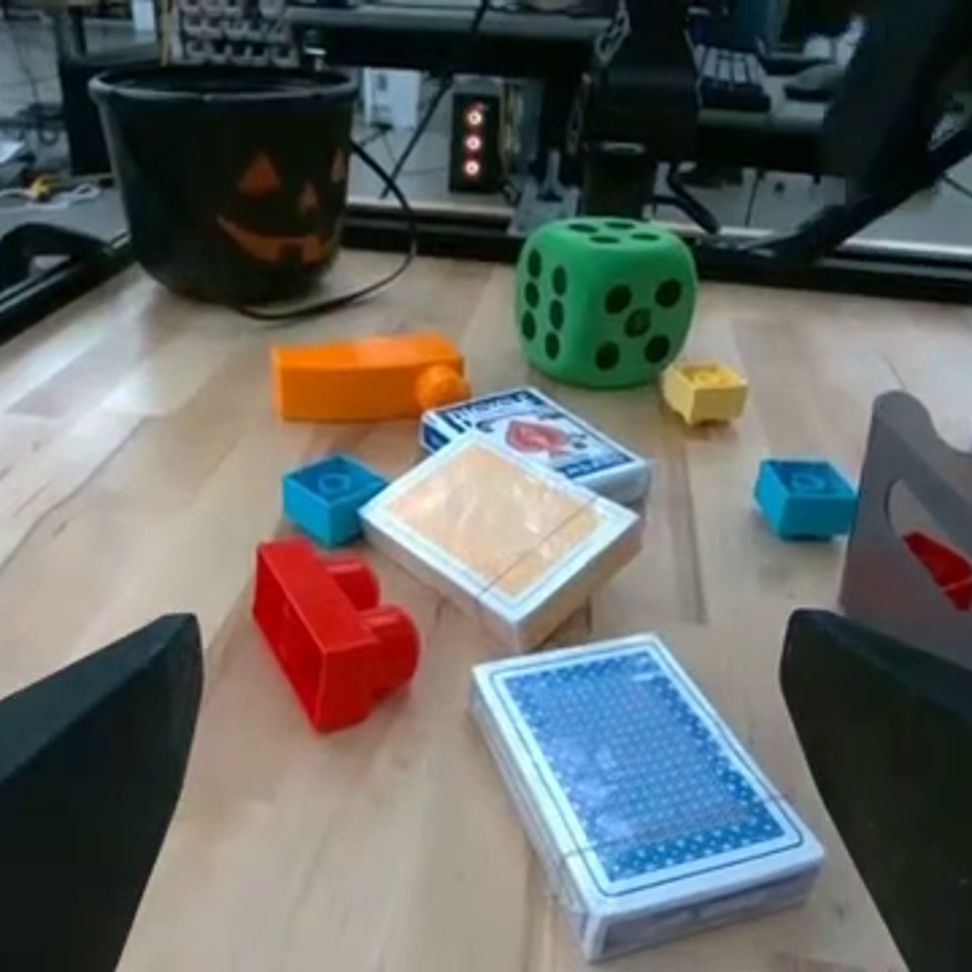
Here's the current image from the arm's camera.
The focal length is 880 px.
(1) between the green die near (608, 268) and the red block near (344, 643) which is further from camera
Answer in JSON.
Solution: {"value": "green die"}
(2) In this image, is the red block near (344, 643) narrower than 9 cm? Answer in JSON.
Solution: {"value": true}
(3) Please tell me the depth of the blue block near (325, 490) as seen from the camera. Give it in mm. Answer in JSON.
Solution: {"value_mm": 364}
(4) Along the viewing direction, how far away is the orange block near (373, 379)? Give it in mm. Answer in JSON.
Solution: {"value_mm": 458}
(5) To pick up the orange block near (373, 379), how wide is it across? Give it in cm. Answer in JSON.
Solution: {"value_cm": 4.4}
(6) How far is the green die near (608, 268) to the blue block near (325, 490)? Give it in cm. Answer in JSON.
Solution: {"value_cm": 21.2}
